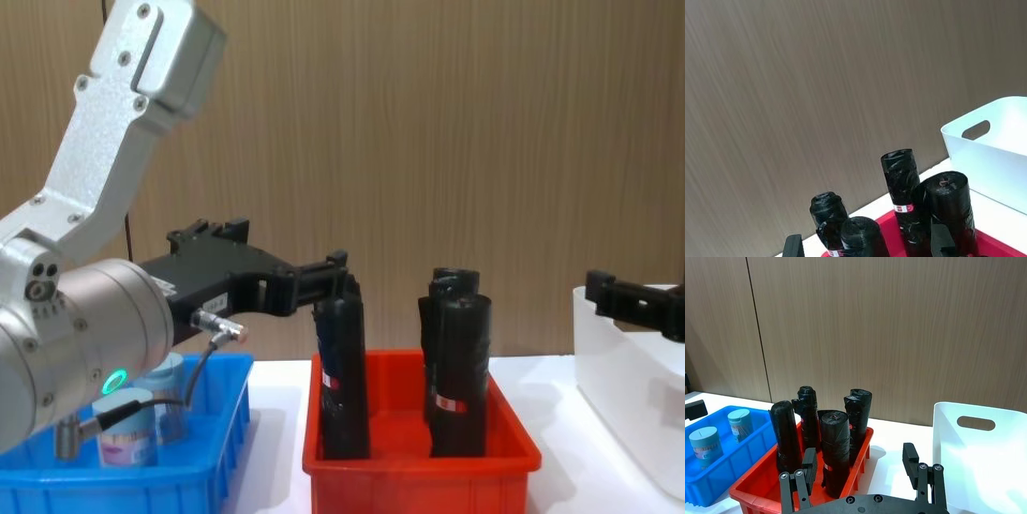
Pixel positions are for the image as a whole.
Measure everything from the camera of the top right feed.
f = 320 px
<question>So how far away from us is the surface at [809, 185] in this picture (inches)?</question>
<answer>23.0 inches.</answer>
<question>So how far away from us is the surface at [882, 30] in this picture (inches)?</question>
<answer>23.7 inches.</answer>
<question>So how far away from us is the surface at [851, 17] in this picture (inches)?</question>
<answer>22.4 inches.</answer>
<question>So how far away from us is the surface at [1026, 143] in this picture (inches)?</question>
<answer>25.6 inches.</answer>
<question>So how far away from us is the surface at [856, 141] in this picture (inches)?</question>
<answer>24.2 inches.</answer>
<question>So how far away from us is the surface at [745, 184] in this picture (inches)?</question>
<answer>20.9 inches.</answer>
